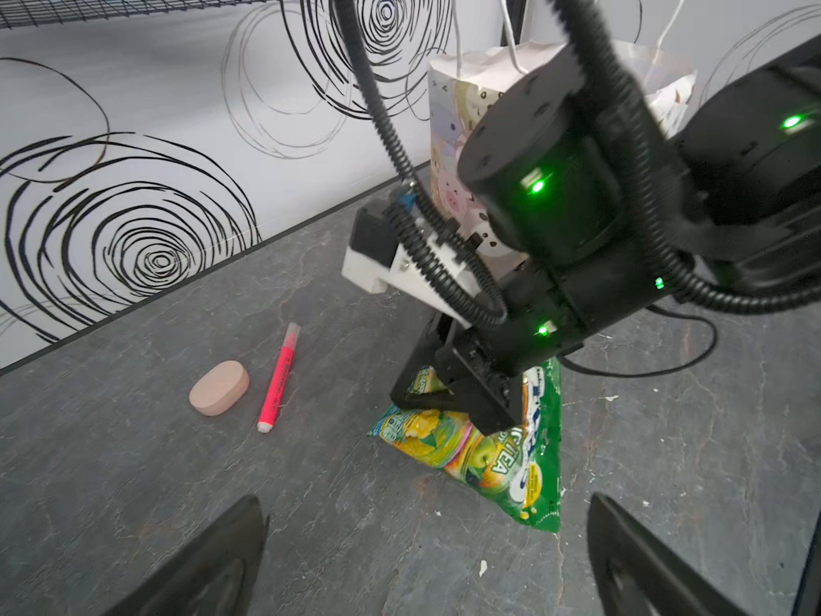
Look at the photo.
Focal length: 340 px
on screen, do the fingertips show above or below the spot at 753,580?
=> above
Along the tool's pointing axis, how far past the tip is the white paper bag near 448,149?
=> 30.7 centimeters
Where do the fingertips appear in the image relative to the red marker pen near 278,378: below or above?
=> below
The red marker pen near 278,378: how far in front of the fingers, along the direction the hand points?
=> 25.9 centimeters
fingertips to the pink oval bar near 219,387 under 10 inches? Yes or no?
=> no
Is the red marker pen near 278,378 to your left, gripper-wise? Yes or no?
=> yes
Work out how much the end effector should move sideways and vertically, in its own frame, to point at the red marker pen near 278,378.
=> 17.1 centimeters to the left; 15.6 centimeters down
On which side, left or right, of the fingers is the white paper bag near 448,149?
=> right
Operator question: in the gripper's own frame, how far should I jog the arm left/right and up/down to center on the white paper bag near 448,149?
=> 2.2 centimeters to the right; 6.8 centimeters up
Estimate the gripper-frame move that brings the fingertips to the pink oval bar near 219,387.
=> 22.6 centimeters to the left; 15.1 centimeters down; 23.9 centimeters forward
